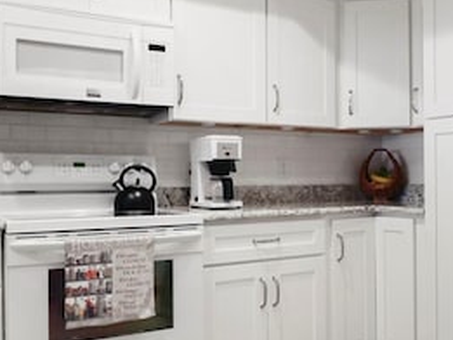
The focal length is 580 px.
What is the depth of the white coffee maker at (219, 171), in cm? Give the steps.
Edge pixels: (216, 134), (216, 209)
Actual span ≈ 38.8 cm
Apparent span = 209 - 134 = 75 px
Depth = focal length × actual span / apparent span = 580 × 38.8 / 75 = 300.1 cm
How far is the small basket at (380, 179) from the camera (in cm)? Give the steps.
Edge pixels: (383, 147), (383, 204)
Actual span ≈ 36.0 cm
Apparent span = 204 - 147 = 57 px
Depth = focal length × actual span / apparent span = 580 × 36.0 / 57 = 366.3 cm
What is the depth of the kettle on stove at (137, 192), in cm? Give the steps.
Edge pixels: (134, 163), (134, 215)
Actual span ≈ 25.0 cm
Apparent span = 215 - 163 = 52 px
Depth = focal length × actual span / apparent span = 580 × 25.0 / 52 = 278.8 cm
